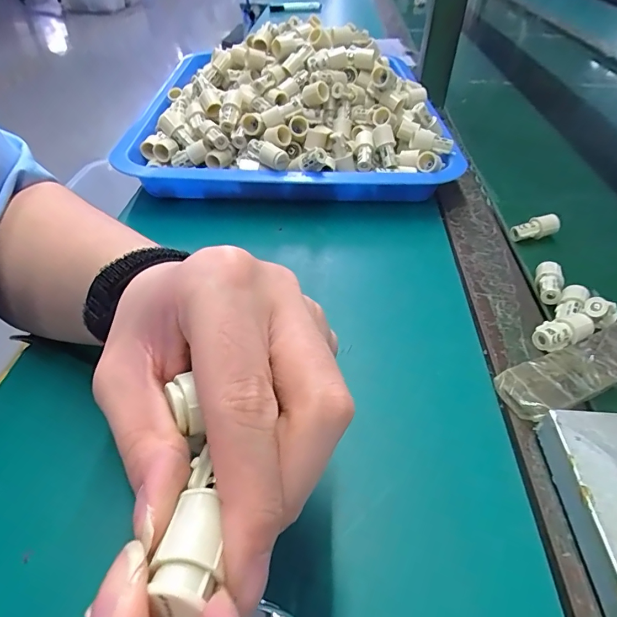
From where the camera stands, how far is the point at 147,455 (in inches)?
4.58

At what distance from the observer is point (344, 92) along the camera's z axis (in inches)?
16.72

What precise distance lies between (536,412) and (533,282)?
14.1 cm

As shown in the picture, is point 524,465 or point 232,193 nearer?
point 524,465

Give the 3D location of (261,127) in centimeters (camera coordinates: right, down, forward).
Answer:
(-4.5, -17.4, 41.0)

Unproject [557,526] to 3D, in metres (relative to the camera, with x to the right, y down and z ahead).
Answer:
(0.119, 0.104, 0.205)

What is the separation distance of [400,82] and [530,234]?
0.215 meters

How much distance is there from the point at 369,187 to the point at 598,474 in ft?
0.928

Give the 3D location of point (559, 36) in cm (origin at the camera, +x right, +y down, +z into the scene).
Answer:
(63.8, -69.1, 108.6)

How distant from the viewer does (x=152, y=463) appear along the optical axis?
113mm

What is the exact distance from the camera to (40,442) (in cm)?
24.2

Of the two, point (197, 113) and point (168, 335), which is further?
point (197, 113)

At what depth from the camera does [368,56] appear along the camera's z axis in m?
0.450

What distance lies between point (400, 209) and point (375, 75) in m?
0.138

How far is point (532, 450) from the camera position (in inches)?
9.23

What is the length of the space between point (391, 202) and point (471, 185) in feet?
0.325

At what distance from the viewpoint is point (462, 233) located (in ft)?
1.268

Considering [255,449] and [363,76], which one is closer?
[255,449]

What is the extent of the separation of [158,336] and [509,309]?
262 mm

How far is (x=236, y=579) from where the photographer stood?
0.322 feet

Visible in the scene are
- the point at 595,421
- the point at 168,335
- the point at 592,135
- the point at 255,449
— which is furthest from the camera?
the point at 592,135

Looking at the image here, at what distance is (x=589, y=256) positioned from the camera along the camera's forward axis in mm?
400

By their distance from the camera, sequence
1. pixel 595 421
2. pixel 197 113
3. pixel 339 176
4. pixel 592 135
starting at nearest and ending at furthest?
1. pixel 595 421
2. pixel 339 176
3. pixel 197 113
4. pixel 592 135
